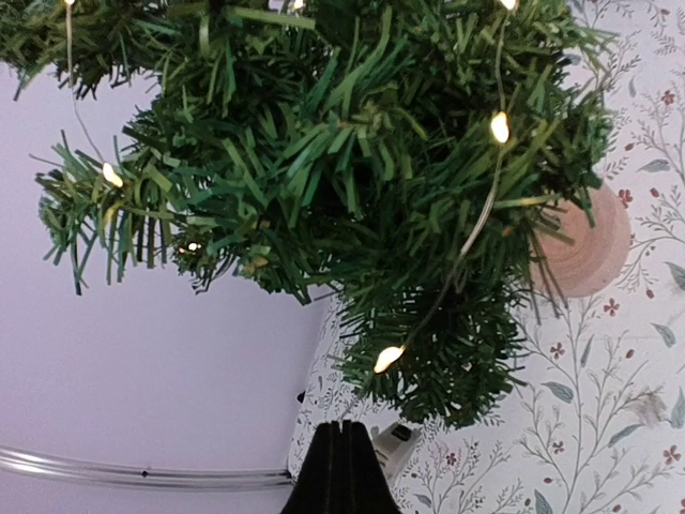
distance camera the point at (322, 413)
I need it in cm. 57.0 centimeters
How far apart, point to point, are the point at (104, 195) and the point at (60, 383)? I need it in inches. 23.0 inches
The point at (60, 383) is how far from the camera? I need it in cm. 44.7 centimeters
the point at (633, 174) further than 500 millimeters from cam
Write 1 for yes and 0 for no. 0
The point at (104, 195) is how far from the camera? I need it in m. 0.081 meters
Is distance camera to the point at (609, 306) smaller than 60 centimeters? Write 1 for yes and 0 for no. 1
